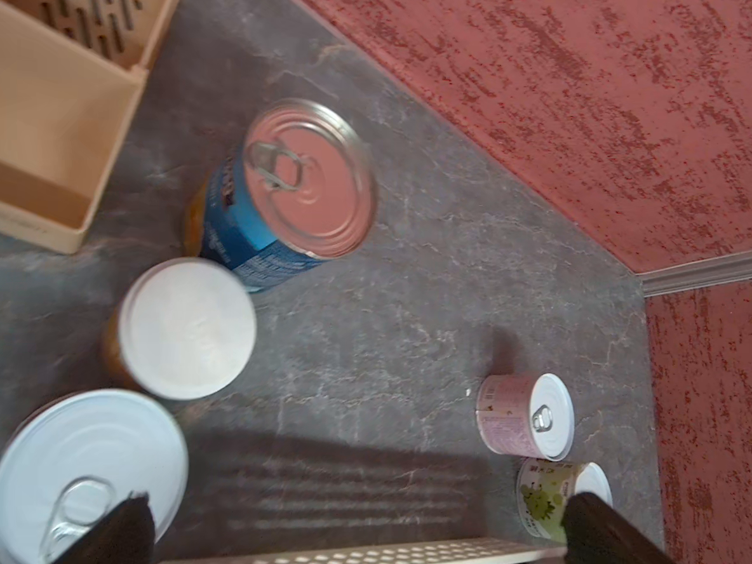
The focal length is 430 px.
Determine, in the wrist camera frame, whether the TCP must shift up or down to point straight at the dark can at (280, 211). up
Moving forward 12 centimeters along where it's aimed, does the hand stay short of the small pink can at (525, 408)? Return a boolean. true
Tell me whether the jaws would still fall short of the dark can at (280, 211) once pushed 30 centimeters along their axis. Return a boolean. false
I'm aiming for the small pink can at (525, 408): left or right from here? right
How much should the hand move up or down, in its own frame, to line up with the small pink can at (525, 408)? down by 19.5 centimeters
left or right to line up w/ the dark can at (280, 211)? left
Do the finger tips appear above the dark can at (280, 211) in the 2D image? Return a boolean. false
